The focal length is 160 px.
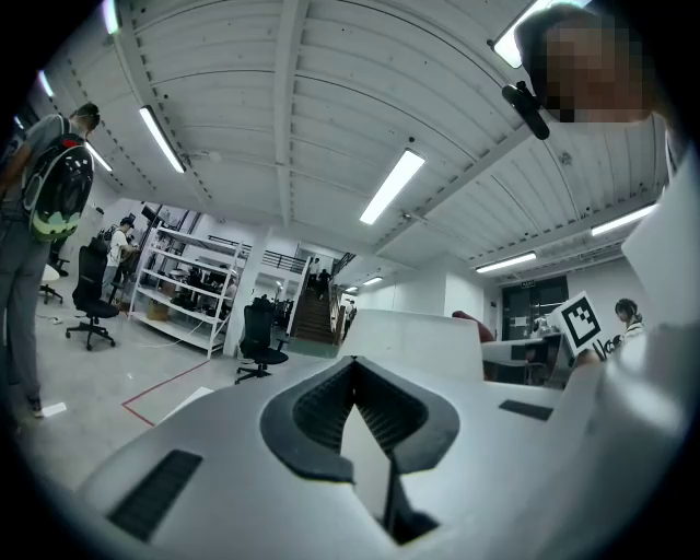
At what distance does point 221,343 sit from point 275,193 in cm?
287.1

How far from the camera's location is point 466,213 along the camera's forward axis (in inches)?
82.59

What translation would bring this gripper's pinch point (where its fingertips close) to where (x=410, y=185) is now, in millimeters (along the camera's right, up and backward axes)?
(786, 1290, -1816)

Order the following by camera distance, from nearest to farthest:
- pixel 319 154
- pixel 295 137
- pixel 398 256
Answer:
pixel 295 137
pixel 319 154
pixel 398 256

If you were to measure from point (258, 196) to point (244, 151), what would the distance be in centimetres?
100.1

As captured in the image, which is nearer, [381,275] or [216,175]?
[216,175]

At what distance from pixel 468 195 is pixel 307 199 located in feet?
8.018

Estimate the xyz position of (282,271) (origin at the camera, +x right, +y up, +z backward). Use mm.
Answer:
(-2515, 290, -5920)

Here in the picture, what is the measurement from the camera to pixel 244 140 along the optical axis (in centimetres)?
152.1

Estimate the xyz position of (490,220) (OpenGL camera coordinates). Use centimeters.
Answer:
(218.6, 92.3, -203.6)

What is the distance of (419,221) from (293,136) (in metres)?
2.014

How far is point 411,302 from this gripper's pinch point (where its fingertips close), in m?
4.015

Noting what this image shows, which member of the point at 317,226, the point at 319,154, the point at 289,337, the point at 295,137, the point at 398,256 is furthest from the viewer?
the point at 289,337

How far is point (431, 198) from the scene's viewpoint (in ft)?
6.687

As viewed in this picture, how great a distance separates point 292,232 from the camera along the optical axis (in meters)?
3.281

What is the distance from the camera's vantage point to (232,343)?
2.470m

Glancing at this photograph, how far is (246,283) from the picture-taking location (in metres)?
2.772

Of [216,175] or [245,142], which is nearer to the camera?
[245,142]

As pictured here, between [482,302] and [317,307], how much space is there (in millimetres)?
4649

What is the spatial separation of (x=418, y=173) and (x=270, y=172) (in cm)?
206.1

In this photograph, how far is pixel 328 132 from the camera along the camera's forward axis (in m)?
1.425

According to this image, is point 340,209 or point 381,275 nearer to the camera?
point 340,209

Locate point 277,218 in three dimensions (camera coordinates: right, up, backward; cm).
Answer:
(-152.5, 128.9, -318.7)

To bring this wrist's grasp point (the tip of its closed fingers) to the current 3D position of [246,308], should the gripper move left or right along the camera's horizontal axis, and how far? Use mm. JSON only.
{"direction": "left", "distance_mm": 1413}

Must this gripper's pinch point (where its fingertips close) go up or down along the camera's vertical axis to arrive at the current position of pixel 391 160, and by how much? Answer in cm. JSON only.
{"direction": "up", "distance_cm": 142.7}

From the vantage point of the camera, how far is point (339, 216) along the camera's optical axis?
2901 millimetres

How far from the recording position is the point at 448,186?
1.723 m
